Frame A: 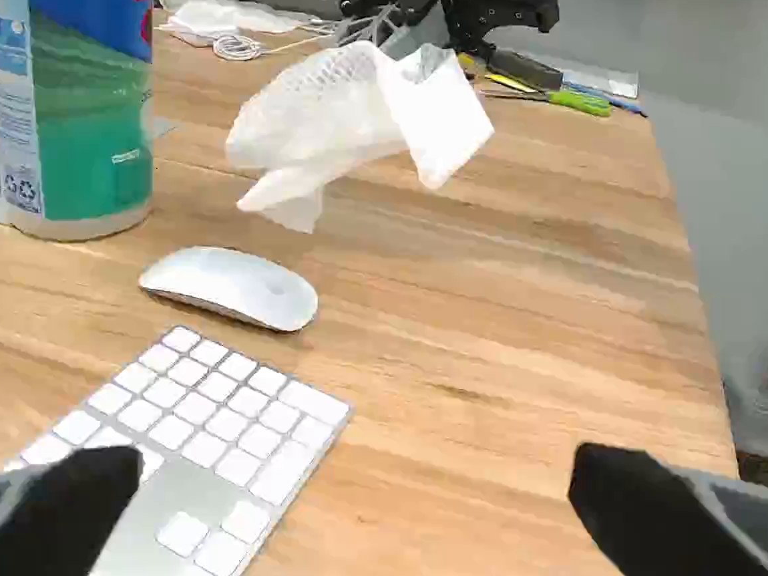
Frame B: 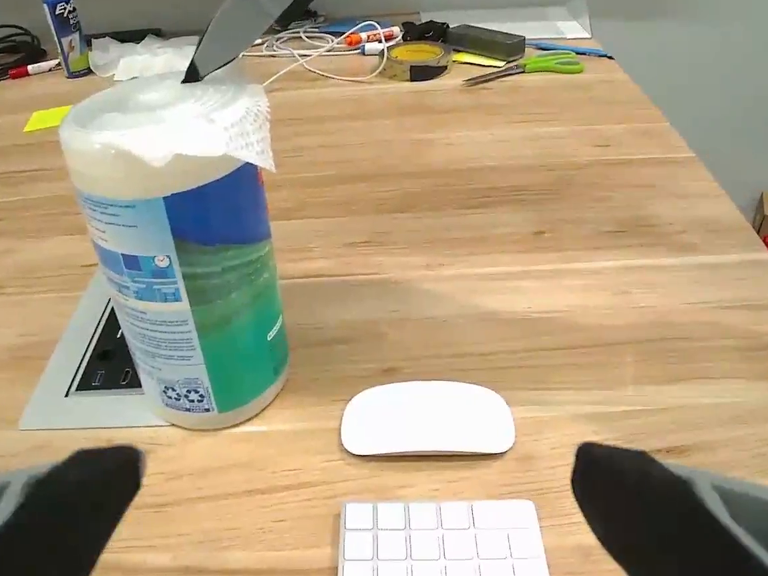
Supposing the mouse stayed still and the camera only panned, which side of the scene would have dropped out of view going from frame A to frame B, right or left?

Right

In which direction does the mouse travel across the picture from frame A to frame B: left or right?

Right

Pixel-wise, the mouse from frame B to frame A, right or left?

Left

